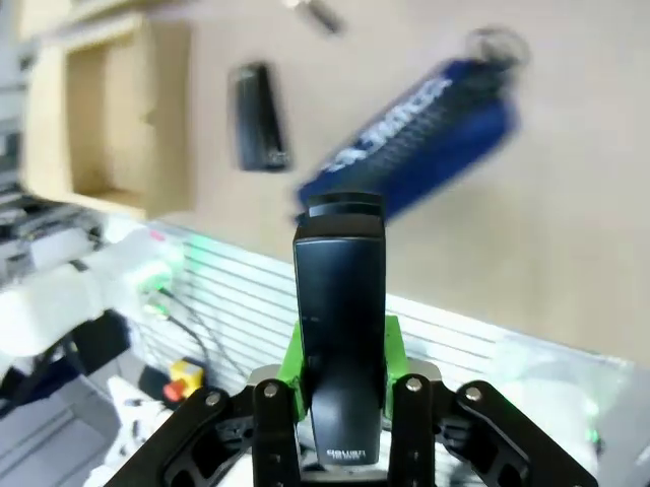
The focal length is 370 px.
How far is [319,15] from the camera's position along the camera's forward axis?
0.317 metres

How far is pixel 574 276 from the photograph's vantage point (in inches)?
11.87

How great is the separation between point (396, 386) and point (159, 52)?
1.307 feet

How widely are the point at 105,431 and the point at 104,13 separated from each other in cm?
379.0

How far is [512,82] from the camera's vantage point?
0.273 meters

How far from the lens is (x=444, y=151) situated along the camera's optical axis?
9.91 inches

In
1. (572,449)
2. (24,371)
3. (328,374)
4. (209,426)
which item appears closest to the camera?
(209,426)

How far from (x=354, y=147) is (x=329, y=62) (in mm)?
91

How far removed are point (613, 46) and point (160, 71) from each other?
454 mm

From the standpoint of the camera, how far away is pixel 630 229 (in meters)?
0.263

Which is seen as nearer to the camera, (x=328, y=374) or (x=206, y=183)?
(x=328, y=374)

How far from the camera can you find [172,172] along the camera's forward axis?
16.01 inches

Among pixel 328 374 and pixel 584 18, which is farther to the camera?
pixel 584 18

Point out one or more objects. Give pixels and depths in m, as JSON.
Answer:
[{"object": "pouch", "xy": [416, 133], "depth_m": 0.238}]

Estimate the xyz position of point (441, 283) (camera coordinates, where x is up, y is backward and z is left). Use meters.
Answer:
(-0.034, -0.362, -0.117)

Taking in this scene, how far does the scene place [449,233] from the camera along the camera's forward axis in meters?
0.343

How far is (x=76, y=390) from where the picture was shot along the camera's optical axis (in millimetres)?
2976

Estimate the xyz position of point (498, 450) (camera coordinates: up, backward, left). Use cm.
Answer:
(-5.4, -8.1, -4.6)
